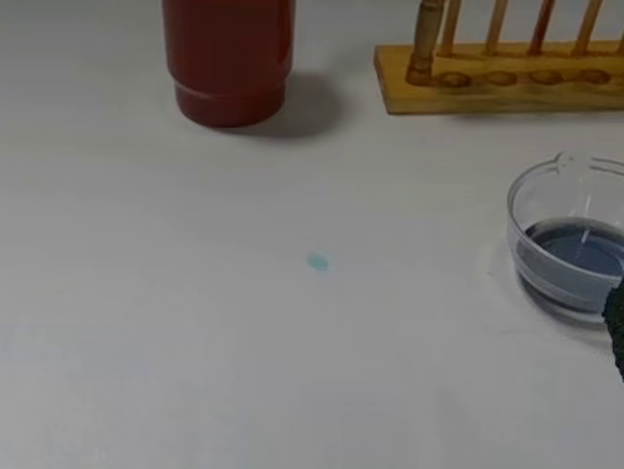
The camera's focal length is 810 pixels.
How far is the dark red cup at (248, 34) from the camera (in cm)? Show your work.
Physical size ≈ 7.3 cm
Endpoints: (166, 42), (293, 30)
Size in the image = √((293 − 166)² + (42 − 30)²) = 128 px
Depth = focal length × physical size / size in the image = 810 × 7.3 / 128 = 46.2 cm
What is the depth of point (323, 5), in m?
0.59
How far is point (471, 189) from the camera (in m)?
0.45
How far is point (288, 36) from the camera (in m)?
0.47
